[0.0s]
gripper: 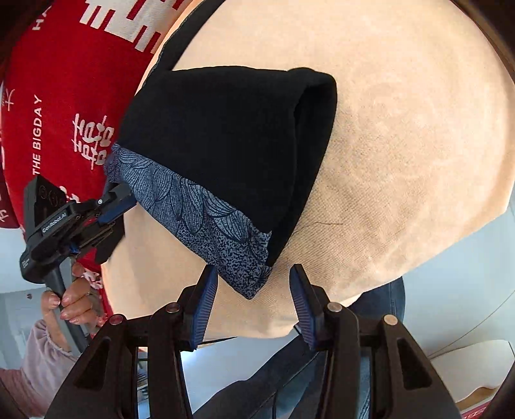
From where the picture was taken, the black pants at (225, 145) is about 14 centimetres away.
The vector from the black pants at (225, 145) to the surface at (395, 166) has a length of 11 centimetres.
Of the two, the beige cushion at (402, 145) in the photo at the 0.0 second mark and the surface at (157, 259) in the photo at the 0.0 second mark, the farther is the surface at (157, 259) in the photo at the 0.0 second mark.
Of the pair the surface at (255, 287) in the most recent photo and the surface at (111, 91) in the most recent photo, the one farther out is the surface at (111, 91) in the most recent photo.
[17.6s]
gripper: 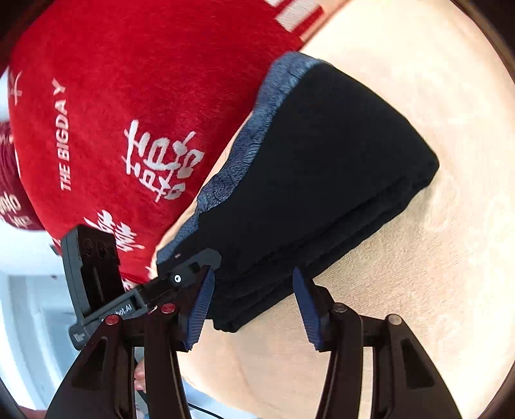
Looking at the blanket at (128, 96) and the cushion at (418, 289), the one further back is the blanket.
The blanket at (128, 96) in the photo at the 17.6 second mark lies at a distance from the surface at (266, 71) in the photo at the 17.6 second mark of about 17 centimetres.
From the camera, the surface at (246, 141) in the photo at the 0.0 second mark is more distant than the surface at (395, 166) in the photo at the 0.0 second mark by 4 centimetres.
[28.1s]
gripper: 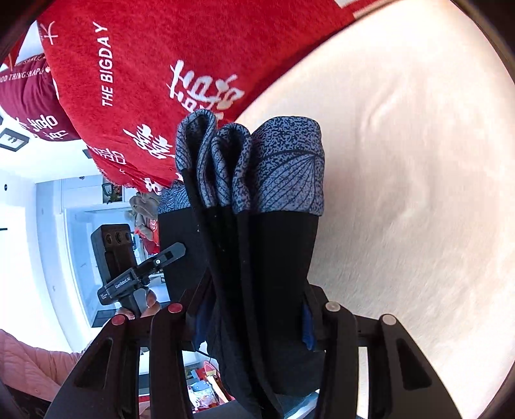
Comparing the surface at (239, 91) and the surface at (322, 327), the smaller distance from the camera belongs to the surface at (322, 327).
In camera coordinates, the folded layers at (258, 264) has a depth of 8 centimetres.
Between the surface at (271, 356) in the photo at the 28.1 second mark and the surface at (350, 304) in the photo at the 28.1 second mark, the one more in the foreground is the surface at (271, 356) in the photo at the 28.1 second mark.
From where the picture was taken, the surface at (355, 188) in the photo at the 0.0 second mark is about 11 centimetres away.
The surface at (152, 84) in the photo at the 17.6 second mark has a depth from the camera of 17 centimetres.
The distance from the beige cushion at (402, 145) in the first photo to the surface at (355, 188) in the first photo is 4 centimetres.
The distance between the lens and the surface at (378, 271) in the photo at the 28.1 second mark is 14 centimetres.
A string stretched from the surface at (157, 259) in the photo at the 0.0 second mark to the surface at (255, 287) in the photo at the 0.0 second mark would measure 17 centimetres.
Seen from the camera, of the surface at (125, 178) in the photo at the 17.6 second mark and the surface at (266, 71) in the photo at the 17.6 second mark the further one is the surface at (125, 178) in the photo at the 17.6 second mark.
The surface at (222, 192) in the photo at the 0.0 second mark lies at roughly 14 centimetres from the camera.
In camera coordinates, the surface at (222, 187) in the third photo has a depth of 8 centimetres.
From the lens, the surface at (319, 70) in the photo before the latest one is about 11 centimetres away.
